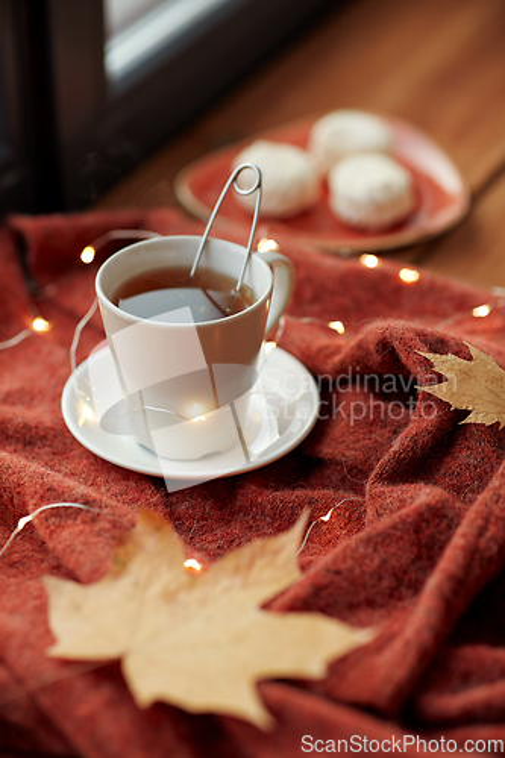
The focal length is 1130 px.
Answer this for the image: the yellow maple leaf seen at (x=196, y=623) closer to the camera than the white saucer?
Yes.

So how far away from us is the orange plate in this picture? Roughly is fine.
The depth is 0.85 m.

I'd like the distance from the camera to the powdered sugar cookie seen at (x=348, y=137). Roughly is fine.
0.88 m or so.

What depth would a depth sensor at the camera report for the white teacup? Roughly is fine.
I'd say 0.54 m.

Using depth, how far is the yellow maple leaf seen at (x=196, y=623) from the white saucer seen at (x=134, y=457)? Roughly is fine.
approx 0.13 m

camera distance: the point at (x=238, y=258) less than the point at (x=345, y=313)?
Yes.

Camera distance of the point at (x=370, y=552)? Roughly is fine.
It's about 0.51 m away.

